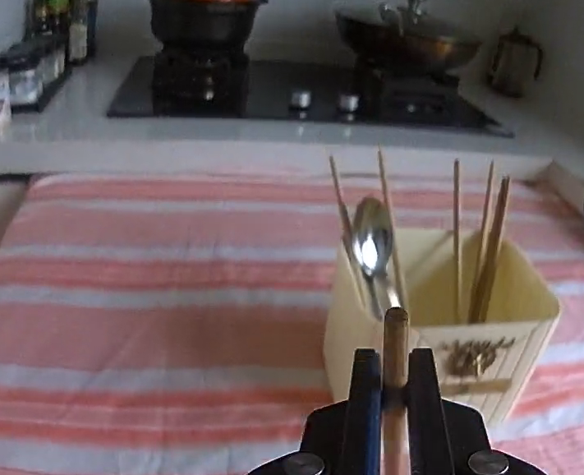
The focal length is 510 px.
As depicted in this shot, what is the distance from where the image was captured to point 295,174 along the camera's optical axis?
29.56 inches

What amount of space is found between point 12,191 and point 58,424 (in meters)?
0.471

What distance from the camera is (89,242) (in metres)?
0.559

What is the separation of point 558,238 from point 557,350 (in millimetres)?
270

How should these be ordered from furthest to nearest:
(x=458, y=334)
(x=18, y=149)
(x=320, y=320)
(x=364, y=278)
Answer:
(x=18, y=149) > (x=320, y=320) > (x=364, y=278) > (x=458, y=334)

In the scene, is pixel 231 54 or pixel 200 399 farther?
pixel 231 54

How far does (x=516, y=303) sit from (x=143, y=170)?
532 mm

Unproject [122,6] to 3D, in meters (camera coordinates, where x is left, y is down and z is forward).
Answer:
(0.424, -0.537, 1.078)

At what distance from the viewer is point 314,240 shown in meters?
0.613

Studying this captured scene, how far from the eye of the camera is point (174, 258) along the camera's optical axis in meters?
0.551

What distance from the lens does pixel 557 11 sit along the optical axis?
3.455 ft

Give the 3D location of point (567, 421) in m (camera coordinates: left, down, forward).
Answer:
(-0.242, 0.170, 0.388)

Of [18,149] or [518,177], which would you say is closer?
[18,149]

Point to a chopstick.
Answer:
[394,415]

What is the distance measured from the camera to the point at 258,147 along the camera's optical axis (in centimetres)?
72.2

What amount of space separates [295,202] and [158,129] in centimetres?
23.9

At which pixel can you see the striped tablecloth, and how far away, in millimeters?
[145,315], 470 millimeters

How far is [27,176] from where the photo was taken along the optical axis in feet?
2.248

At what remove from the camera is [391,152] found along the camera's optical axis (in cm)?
76.5
